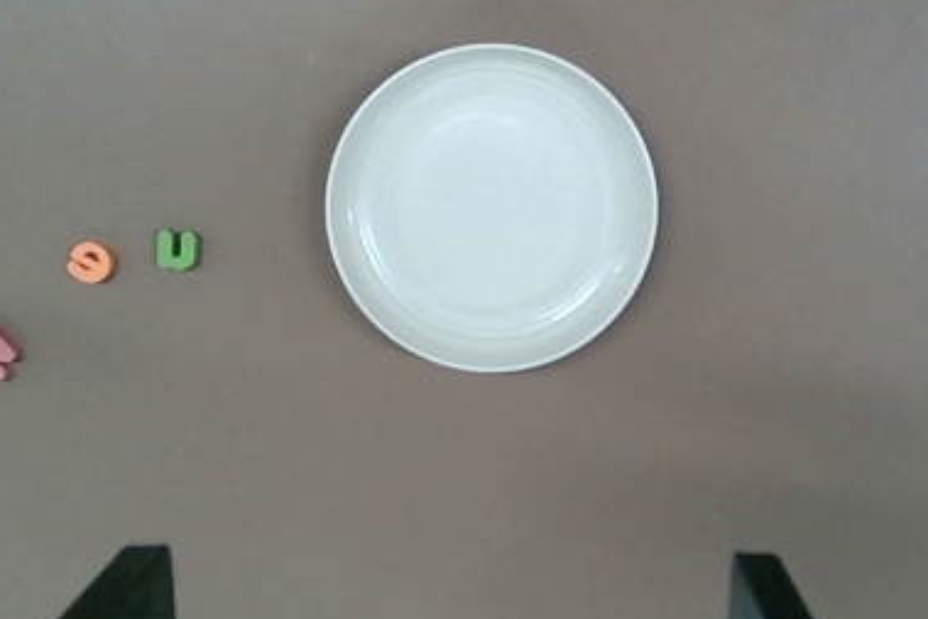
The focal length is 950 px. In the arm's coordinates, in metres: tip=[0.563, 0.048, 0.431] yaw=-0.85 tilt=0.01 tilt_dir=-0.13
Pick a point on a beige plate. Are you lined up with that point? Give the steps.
Beige plate: pixel (493, 209)
Going straight down, the gripper lands at: (495, 248)
Offset right in the picture ≈ -0.001 m
Offset up in the picture ≈ 0.025 m
Picture right, in the arm's axes = (cos(yaw), sin(yaw)) = (cos(-0.85), sin(-0.85)) = (0.660, -0.751)
Picture up, in the arm's axes = (-sin(yaw), cos(yaw)) = (0.751, 0.660)
Move = offset right × picture right + offset up × picture up = -0.001 × (0.660, -0.751) + 0.025 × (0.751, 0.660) = (0.018, 0.017) m
New position = tip + move = (0.563, 0.048) + (0.018, 0.017) = (0.581, 0.065) m
Length of the move = √(0.018² + 0.017²) = 0.025 m
Lined up (within 0.02 m)? 0.025 ≥ 0.02, so no
